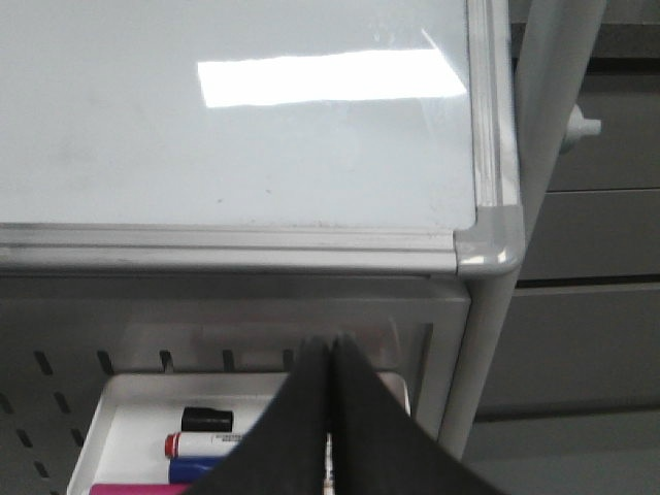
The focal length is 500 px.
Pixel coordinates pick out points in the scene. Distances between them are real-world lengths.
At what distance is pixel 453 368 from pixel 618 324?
0.738 meters

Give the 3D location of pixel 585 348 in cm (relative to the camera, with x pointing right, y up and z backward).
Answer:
(47.5, -21.0, -96.3)

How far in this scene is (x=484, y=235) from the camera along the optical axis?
22.7cm

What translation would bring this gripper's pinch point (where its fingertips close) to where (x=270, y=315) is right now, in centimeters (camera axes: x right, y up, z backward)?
(-3.8, -1.4, -17.8)

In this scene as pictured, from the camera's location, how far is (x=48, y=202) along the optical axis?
0.733 feet

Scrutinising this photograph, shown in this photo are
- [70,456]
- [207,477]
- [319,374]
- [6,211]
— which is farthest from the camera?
[70,456]

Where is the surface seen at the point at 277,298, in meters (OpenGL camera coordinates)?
(-0.031, -0.034, -0.280)

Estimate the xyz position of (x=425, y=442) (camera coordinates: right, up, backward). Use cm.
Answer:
(1.3, -2.9, -7.3)

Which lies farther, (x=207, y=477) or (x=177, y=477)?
(x=177, y=477)

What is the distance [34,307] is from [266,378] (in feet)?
0.491

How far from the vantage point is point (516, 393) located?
1.054m

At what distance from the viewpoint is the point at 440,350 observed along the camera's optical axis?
316 mm

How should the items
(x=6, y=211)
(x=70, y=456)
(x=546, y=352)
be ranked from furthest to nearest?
(x=546, y=352)
(x=70, y=456)
(x=6, y=211)

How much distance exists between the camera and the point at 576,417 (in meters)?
1.150

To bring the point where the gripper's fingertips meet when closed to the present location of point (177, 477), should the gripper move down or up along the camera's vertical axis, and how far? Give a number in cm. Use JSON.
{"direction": "down", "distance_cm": 11.3}

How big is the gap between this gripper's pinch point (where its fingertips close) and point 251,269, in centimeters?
11.2

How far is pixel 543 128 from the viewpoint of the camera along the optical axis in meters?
0.226

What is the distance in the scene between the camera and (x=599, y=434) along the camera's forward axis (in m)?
1.136

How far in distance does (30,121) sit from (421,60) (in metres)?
0.183

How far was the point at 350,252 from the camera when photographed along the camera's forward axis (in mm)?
223

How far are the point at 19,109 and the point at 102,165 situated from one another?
0.155 feet

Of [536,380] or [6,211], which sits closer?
[6,211]

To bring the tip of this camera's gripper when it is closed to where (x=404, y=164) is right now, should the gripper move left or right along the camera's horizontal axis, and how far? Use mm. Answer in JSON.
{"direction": "right", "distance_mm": 32}

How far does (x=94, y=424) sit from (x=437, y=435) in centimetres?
23.5

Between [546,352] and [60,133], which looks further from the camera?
[546,352]

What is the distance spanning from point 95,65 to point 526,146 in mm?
203

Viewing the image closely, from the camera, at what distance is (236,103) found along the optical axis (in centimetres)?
23.7
